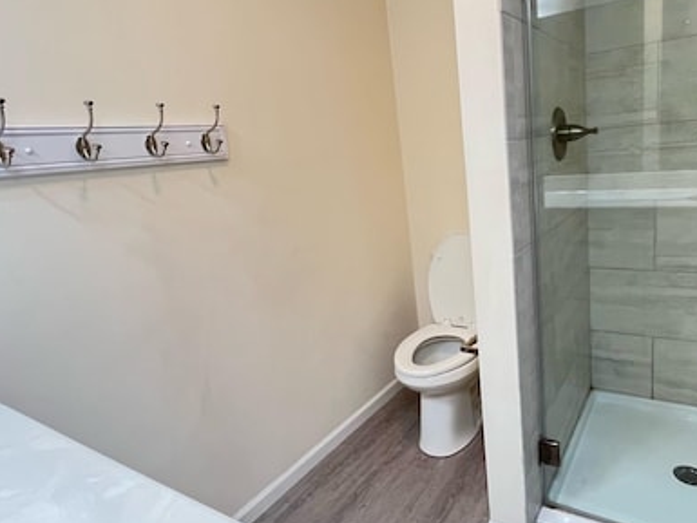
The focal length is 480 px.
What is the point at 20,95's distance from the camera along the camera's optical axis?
1.27 metres

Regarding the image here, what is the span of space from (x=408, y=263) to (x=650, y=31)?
1.48 meters

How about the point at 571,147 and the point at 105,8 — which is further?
the point at 571,147

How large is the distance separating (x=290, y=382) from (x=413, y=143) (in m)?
1.25

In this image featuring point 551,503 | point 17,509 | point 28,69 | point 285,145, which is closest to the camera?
point 17,509

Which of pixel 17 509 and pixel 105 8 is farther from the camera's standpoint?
pixel 105 8

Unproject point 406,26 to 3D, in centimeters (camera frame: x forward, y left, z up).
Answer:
(221, -28, 110)

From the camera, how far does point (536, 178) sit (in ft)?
4.61

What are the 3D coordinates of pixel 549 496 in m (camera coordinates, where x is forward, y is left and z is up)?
(1.57, -0.69, -0.80)

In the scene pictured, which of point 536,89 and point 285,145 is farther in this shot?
point 285,145

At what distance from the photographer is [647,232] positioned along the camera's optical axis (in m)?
1.88

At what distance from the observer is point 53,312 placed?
135 centimetres

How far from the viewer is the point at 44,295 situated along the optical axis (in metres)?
1.33

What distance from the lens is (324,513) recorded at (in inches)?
71.0

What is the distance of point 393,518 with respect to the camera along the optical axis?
1716mm

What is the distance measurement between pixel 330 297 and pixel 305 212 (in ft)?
1.26

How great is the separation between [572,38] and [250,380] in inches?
68.4

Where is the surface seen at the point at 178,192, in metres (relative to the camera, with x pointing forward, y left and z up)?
(1.58, 0.50, 0.21)

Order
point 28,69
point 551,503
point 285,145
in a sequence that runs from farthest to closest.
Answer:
point 285,145 > point 551,503 > point 28,69

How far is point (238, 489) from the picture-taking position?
1.78m

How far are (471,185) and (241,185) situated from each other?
828mm

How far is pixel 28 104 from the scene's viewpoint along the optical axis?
4.20 feet

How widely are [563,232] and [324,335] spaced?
106 cm
